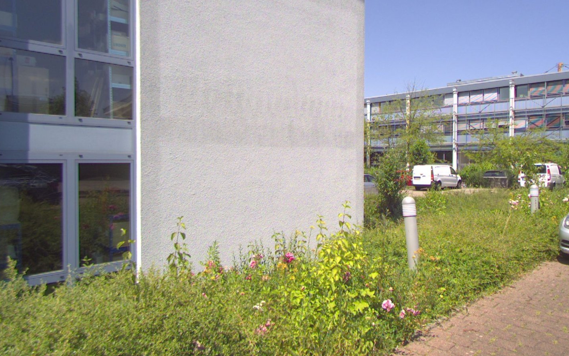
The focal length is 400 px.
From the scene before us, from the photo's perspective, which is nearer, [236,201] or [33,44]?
[33,44]

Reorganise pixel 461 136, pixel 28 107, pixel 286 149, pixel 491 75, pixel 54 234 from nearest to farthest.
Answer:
pixel 28 107 → pixel 286 149 → pixel 54 234 → pixel 461 136 → pixel 491 75

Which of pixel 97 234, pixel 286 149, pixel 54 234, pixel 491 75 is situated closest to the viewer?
pixel 97 234

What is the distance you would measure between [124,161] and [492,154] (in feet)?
116

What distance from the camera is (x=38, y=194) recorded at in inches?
232

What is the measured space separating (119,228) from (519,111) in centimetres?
4228

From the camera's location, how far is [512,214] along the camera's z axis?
747 centimetres

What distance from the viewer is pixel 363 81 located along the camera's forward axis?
10043 mm

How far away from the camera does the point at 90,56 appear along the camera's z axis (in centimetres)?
622

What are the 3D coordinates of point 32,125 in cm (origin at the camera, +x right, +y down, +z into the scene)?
(-355, -72, 579)

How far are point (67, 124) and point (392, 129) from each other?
39721mm

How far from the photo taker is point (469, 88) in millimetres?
42356

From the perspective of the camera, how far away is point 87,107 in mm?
6473

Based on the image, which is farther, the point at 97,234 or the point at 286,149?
the point at 286,149

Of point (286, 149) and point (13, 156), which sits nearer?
point (13, 156)

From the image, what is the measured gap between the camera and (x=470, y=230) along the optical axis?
6.43m

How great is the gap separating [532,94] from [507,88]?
12.6 ft

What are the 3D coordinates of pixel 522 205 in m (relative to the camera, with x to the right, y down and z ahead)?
(5.29, 0.59, 8.54)

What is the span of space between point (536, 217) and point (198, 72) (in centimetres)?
720

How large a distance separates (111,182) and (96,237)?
1.16 m

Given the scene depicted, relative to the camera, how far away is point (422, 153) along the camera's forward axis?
103 ft

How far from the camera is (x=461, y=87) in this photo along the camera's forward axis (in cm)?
4297

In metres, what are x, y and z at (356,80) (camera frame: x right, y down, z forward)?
(1.84, -2.37, 9.90)
